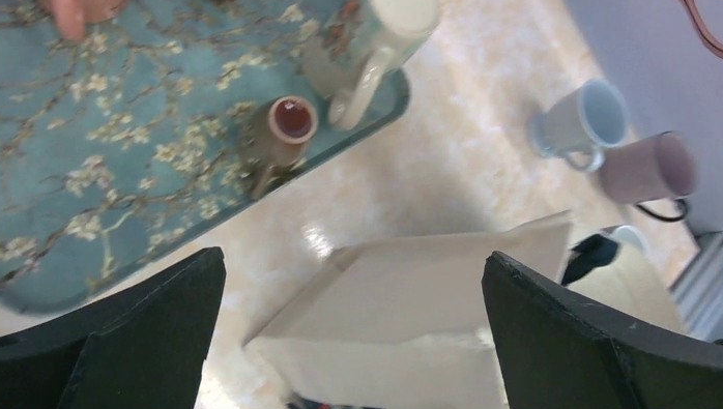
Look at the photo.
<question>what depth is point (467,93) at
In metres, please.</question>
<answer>0.588</answer>
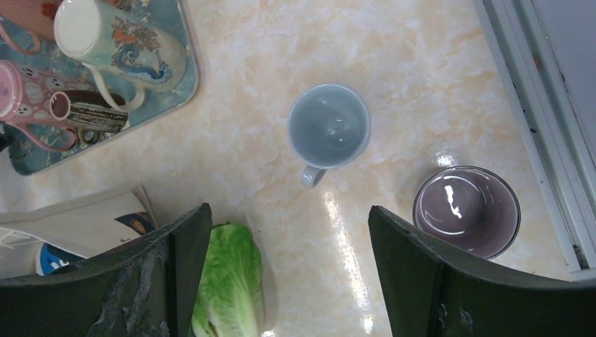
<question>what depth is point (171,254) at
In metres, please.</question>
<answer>0.100</answer>
